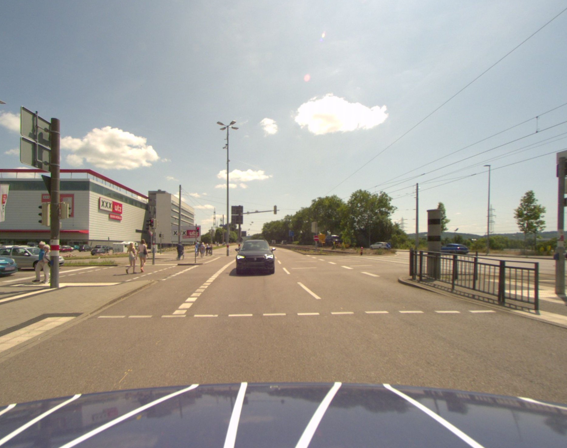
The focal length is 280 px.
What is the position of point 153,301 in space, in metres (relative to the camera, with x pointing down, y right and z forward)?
(2.21, -3.73, 7.39)

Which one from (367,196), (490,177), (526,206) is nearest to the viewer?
(526,206)

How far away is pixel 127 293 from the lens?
812 cm

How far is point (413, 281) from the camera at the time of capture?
399 inches

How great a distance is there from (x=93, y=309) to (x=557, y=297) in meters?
11.8

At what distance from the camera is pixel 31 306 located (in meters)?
6.72

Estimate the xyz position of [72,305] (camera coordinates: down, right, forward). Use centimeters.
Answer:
(215, -563, 656)

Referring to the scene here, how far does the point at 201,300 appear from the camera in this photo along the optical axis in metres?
7.51

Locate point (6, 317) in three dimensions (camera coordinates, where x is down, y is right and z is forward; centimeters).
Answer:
(219, -653, 555)

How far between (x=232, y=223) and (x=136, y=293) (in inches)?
1097

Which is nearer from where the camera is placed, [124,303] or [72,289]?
[124,303]

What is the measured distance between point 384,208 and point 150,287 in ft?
224

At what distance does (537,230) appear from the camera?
39.2 m

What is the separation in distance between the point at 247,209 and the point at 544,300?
30.7 meters

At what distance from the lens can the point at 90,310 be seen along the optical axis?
6207 mm

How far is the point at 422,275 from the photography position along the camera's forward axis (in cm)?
975

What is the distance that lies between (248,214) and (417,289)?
94.4 feet

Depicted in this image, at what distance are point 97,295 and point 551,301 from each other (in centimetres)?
1191

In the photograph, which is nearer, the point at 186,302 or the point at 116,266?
the point at 186,302

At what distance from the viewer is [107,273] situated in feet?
45.8

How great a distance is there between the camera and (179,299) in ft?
25.0

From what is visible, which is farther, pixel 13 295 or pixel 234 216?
pixel 234 216

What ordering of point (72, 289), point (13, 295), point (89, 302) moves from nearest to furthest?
point (89, 302)
point (13, 295)
point (72, 289)
